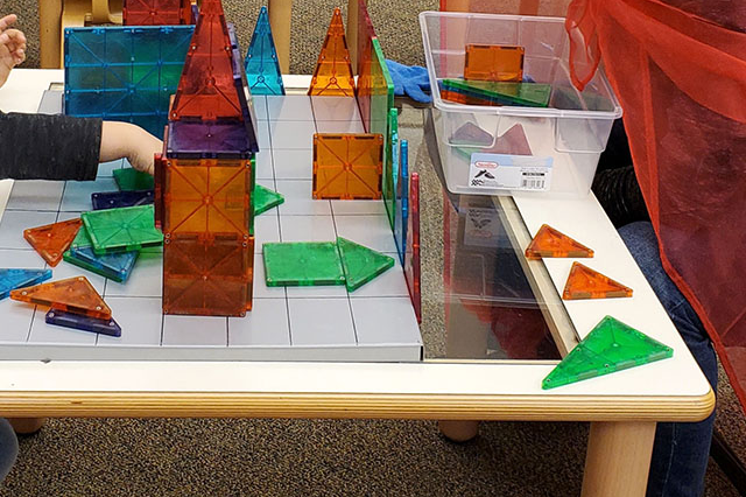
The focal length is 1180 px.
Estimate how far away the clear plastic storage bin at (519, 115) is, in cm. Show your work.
Endpoints: (429, 110), (619, 110)
Real size ≈ 21.2 cm
Size in the image = 619 − 429 = 190 px
Depth = focal length × real size / size in the image = 1180 × 21.2 / 190 = 131.7 cm
